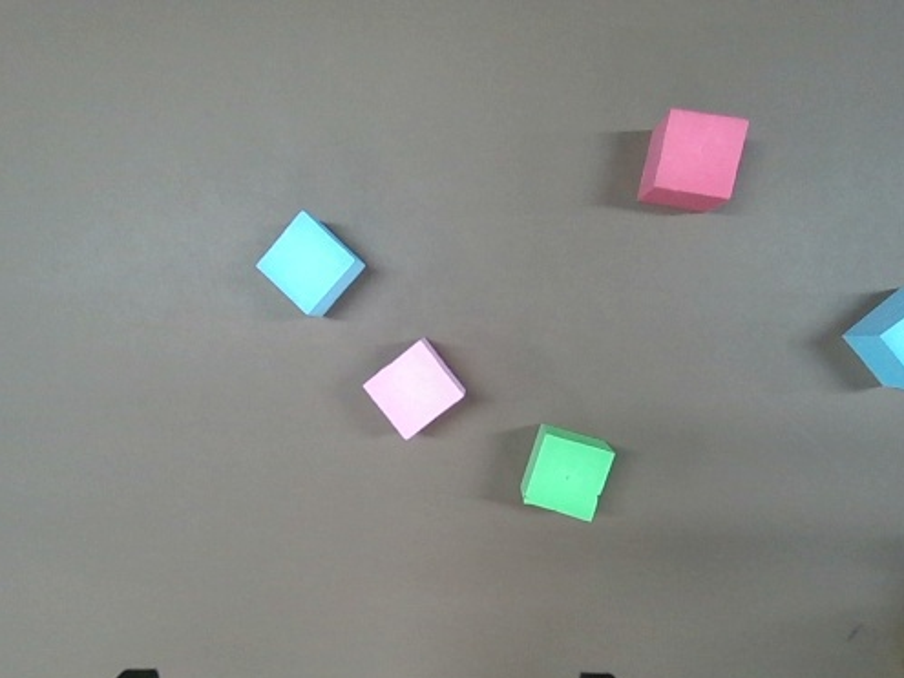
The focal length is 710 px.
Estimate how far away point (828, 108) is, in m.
0.581
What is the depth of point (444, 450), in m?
0.656
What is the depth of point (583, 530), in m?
0.658
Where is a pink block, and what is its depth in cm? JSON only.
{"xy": [696, 147], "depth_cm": 53.9}
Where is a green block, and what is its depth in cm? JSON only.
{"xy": [567, 470], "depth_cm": 58.8}
